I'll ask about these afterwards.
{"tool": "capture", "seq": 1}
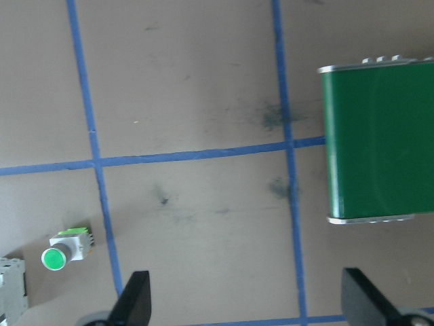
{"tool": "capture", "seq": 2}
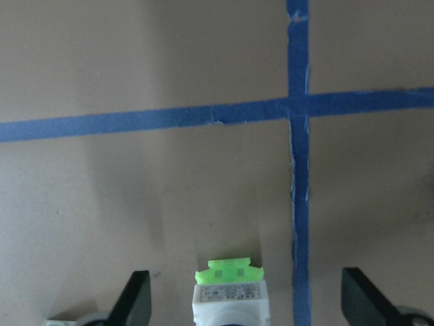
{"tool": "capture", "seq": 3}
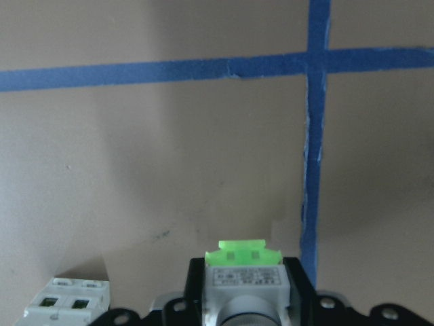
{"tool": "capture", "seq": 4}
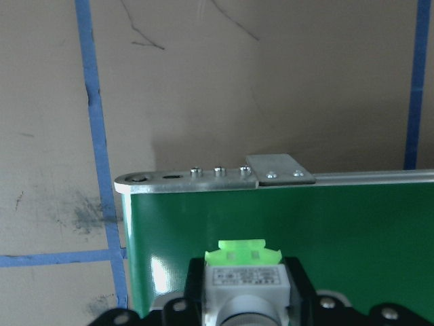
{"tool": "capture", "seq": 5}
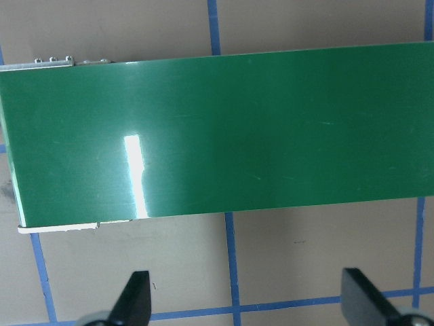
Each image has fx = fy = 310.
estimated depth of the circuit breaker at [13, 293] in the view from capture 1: 16 inches.
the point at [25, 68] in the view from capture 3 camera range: 6 inches.
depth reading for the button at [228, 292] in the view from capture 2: 6 inches.
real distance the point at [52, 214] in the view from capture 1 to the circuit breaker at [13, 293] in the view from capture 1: 4 inches.
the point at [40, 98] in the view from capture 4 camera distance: 9 inches.
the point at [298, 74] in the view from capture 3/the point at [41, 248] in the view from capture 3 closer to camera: The point at [298, 74] in the view from capture 3.
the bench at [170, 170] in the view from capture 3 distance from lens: 7 inches.
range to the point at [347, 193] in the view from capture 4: 7 inches.
